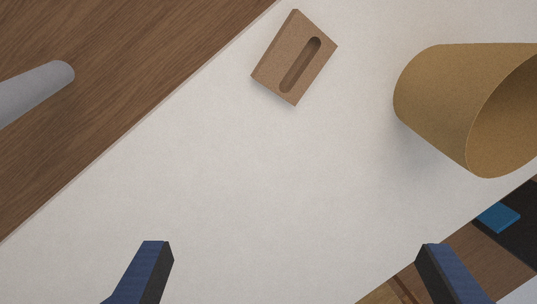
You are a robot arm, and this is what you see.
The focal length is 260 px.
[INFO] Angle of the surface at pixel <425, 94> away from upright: 7°
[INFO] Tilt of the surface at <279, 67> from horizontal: 0°
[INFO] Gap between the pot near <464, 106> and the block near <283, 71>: 15.3 cm
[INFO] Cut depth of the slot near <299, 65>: 2.0 cm
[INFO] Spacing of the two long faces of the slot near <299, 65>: 2.2 cm
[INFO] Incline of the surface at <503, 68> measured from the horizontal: 87°
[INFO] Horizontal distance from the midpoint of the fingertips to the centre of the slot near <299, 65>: 12.8 cm
